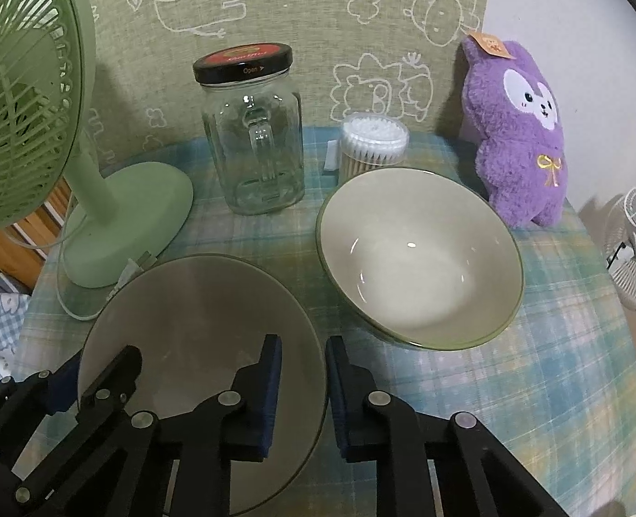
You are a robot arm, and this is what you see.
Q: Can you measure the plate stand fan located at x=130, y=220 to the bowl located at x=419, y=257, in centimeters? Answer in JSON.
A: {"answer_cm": 25.4}
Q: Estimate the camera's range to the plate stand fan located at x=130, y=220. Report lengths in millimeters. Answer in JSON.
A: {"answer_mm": 225}
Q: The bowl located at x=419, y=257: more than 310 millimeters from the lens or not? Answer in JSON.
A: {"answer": false}
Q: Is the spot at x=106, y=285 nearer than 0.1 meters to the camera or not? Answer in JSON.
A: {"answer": false}
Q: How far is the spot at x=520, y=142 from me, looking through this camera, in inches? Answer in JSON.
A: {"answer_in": 8.1}
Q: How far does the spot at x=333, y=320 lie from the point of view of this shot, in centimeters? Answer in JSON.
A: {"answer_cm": 19.3}
